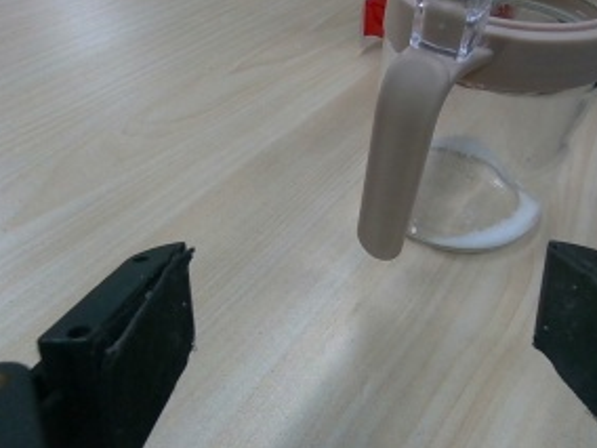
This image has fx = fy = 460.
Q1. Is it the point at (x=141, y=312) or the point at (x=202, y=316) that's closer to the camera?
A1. The point at (x=141, y=312)

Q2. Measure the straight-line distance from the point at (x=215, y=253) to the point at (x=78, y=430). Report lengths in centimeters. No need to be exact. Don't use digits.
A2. Thirteen centimetres

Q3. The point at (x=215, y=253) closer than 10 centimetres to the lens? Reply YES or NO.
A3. NO

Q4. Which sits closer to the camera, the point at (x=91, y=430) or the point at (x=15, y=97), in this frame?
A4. The point at (x=91, y=430)

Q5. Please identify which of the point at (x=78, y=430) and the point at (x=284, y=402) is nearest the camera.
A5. The point at (x=78, y=430)

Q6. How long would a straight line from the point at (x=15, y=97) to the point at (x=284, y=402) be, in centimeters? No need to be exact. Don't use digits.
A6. Twenty-four centimetres

